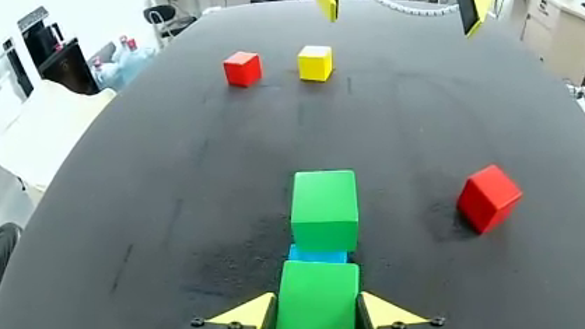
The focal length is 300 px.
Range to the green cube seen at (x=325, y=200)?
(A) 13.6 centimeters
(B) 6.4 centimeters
A
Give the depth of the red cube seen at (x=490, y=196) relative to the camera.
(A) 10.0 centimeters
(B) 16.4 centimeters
B
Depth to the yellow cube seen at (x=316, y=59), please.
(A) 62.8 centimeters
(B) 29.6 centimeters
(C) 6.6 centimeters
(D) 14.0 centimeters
B
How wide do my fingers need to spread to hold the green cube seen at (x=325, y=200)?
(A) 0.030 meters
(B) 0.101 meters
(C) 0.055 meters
A
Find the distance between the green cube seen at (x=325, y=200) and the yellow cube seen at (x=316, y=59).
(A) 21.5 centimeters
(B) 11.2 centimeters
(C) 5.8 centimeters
A
